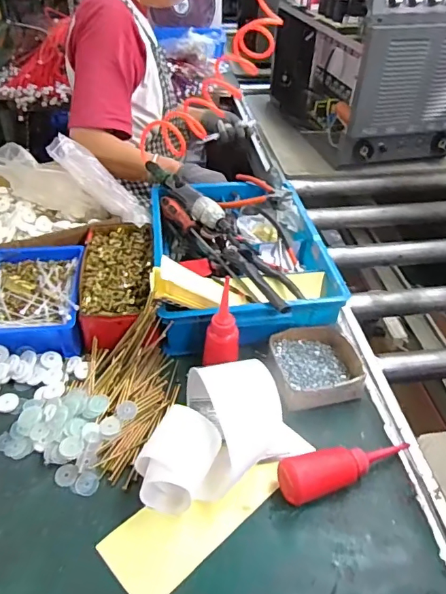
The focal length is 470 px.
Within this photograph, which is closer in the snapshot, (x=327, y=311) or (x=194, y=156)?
(x=327, y=311)

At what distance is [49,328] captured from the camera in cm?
65.6

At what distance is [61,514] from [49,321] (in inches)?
10.55

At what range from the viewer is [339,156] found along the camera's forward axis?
3.863ft

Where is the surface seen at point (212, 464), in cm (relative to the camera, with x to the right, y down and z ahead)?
(-1.2, 19.4, 54.5)

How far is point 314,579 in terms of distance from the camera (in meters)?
0.474

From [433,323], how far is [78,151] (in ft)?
2.870

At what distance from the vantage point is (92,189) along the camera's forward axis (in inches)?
32.60

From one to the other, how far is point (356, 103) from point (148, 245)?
63.4 centimetres

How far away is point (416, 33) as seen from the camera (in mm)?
1006

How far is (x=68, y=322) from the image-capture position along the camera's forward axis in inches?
25.85

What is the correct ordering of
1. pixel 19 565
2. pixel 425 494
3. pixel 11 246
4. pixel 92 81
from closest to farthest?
pixel 19 565 → pixel 425 494 → pixel 11 246 → pixel 92 81

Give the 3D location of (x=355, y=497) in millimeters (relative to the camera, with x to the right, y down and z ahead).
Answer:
(152, 231, 540)

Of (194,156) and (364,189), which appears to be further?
(194,156)

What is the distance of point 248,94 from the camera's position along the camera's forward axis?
1663 mm

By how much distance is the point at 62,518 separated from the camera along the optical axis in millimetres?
511

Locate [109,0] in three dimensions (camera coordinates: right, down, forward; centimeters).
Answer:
(-23.9, -62.3, 98.7)

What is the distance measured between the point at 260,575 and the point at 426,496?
0.231 metres

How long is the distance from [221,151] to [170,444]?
56.36 inches

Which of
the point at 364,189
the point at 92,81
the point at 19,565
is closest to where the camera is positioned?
the point at 19,565

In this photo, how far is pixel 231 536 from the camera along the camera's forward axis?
50.5 centimetres

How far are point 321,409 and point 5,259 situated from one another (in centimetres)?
55.2

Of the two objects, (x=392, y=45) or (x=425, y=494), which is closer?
(x=425, y=494)
